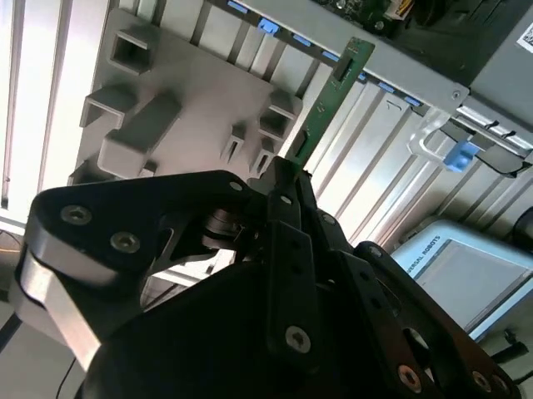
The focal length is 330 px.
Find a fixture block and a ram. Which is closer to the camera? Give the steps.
Fixture block: pixel (199, 99), depth ≈ 34.7 cm
Ram: pixel (330, 92), depth ≈ 15.3 cm
Compare the depths: 15.3 < 34.7
Closer to the camera: ram
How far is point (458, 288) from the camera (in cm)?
47.4
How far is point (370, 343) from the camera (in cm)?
7.3
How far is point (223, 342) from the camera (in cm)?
6.6
